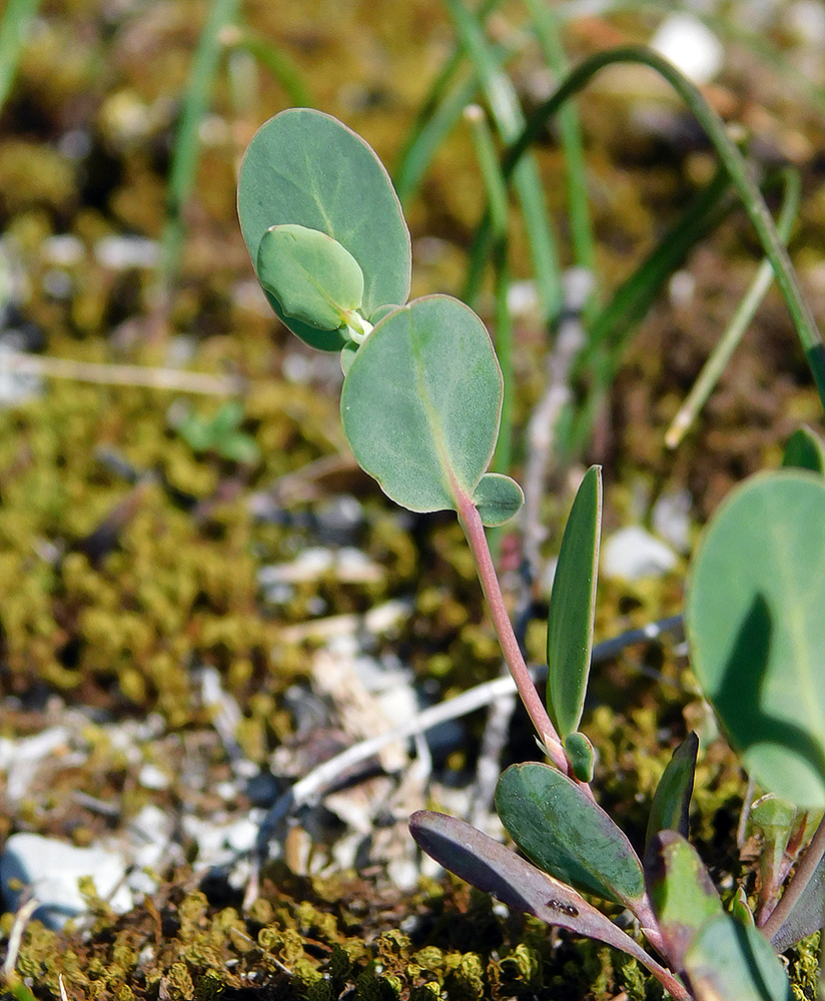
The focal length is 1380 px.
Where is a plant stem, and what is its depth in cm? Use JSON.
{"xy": [507, 631], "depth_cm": 8.9}
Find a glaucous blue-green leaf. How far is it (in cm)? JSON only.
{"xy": [575, 606], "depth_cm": 8.5}
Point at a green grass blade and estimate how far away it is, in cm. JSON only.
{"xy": [640, 302], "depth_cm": 13.4}
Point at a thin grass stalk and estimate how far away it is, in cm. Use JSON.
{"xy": [501, 266], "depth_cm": 13.0}
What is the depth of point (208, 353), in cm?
17.5
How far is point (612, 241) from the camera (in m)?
0.192
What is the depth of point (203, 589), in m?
0.143
